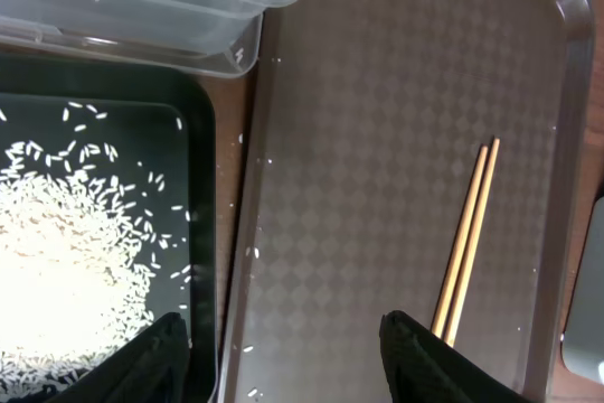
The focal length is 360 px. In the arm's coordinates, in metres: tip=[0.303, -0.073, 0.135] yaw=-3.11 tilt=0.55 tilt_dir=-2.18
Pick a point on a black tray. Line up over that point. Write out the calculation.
Black tray: pixel (148, 94)
Where the gripper would land: (203, 252)
Offset right in the picture ≈ -0.032 m
Offset up in the picture ≈ 0.092 m
Picture right, in the arm's axes = (cos(yaw), sin(yaw)) = (cos(-3.11), sin(-3.11)) = (-1.000, -0.032)
Picture up, in the arm's axes = (-sin(yaw), cos(yaw)) = (0.032, -1.000)
Move = offset right × picture right + offset up × picture up = -0.032 × (-1.000, -0.032) + 0.092 × (0.032, -1.000) = (0.035, -0.091) m
Goal = tip + move = (0.303, -0.073) + (0.035, -0.091) = (0.338, -0.164) m
Length of the move = √(0.035² + (-0.091)²) = 0.097 m
Lined up already (within 0.02 m)? 0.097 ≥ 0.02, so no
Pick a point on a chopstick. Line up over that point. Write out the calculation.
Chopstick: pixel (463, 228)
Where the gripper would land: (203, 252)
Offset right in the picture ≈ 0.211 m
Offset up in the picture ≈ 0.009 m
Picture right, in the arm's axes = (cos(yaw), sin(yaw)) = (cos(-3.11), sin(-3.11)) = (-1.000, -0.032)
Picture up, in the arm's axes = (-sin(yaw), cos(yaw)) = (0.032, -1.000)
Move = offset right × picture right + offset up × picture up = 0.211 × (-1.000, -0.032) + 0.009 × (0.032, -1.000) = (-0.211, -0.016) m
Goal = tip + move = (0.303, -0.073) + (-0.211, -0.016) = (0.092, -0.089) m
Length of the move = √((-0.211)² + (-0.016)²) = 0.212 m
Lined up already (within 0.02 m)? 0.212 ≥ 0.02, so no
